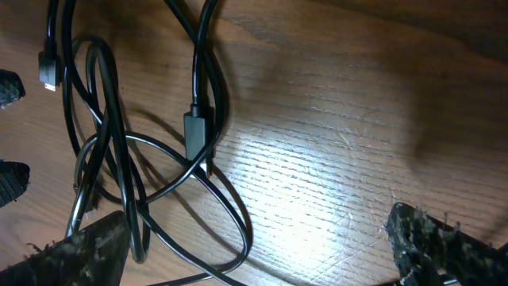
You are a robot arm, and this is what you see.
| offset from gripper axis to the plug at <198, 119> | 2.7 cm left, 2.6 cm up. |
| end effector to the plug at <198, 119> axial | 5.4 cm. |
